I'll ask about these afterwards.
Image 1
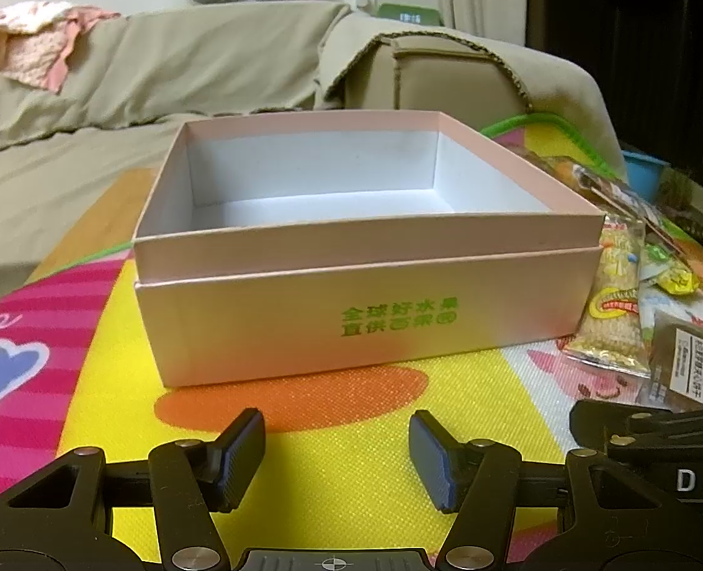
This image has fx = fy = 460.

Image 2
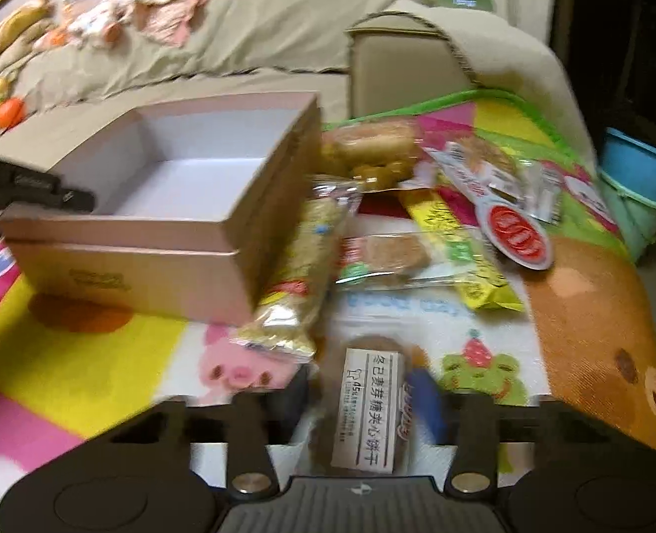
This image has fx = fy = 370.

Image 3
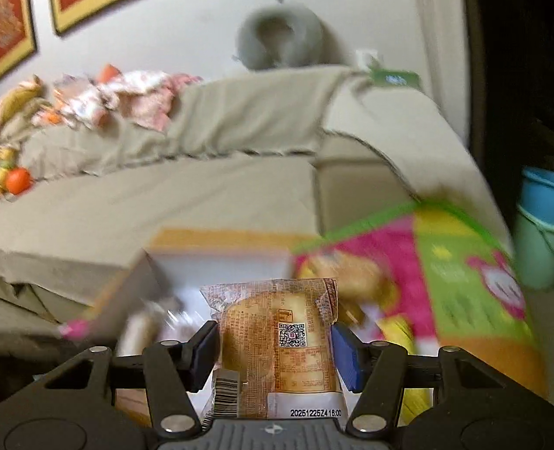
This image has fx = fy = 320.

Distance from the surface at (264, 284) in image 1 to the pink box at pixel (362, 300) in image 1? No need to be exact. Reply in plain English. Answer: Straight line: 0.04 m.
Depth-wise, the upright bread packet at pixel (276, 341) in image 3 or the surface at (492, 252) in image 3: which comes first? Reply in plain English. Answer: The nearer one is the upright bread packet at pixel (276, 341) in image 3.
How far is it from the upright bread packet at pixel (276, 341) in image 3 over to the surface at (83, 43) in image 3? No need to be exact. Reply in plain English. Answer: Somewhere around 1.83 m.
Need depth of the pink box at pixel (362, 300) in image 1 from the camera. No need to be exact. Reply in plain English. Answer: About 0.17 m.
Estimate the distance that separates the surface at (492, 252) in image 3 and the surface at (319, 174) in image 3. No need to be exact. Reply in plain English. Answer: I'd say 0.29 m.
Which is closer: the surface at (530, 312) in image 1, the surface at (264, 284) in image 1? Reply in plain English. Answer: The surface at (264, 284) in image 1 is closer to the camera.
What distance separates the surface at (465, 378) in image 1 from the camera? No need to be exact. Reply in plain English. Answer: Somewhere near 0.19 m.
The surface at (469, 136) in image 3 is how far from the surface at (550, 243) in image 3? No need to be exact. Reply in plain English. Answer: My estimate is 0.57 m.
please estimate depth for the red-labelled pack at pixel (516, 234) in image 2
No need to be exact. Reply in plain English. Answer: Approximately 0.21 m.
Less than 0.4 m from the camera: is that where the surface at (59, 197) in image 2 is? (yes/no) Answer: yes
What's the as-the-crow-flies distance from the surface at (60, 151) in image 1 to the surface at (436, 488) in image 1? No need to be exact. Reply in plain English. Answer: 0.91 m or so.
